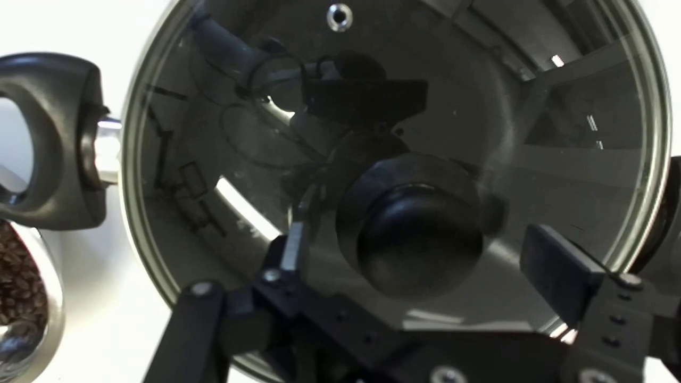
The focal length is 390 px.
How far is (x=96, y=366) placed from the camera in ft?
1.091

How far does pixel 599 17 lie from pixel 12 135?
1.193ft

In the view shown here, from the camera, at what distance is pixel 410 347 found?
0.081 metres

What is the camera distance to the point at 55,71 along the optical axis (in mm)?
158

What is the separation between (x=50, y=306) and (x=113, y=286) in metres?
0.083

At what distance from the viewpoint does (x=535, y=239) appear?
5.91 inches

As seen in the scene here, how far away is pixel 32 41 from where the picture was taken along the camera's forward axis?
25.4cm

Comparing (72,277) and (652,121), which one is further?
(72,277)

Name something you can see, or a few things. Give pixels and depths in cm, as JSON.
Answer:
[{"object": "dark knob", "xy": [421, 242], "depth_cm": 13.4}]

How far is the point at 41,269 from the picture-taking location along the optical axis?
0.216m

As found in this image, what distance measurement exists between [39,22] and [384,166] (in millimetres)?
253

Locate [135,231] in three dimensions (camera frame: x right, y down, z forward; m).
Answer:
(-0.096, 0.018, 0.182)

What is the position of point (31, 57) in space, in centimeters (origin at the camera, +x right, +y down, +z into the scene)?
(-12.4, -5.4, 15.6)

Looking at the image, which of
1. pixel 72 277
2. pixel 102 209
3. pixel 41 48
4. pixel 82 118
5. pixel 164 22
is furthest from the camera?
pixel 72 277

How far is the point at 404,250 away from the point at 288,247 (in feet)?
0.132

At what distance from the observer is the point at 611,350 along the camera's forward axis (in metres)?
0.081

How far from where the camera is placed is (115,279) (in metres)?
0.305

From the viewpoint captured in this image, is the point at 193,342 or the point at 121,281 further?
the point at 121,281
